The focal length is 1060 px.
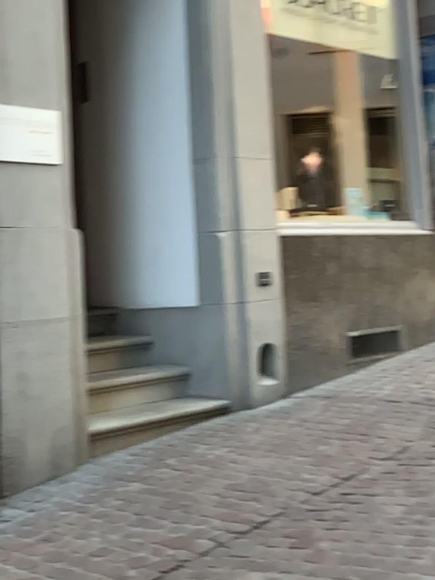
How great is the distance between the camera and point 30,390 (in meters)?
5.01

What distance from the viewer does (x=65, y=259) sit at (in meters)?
5.05

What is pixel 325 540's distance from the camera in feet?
12.4

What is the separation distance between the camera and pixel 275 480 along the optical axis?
15.2 feet
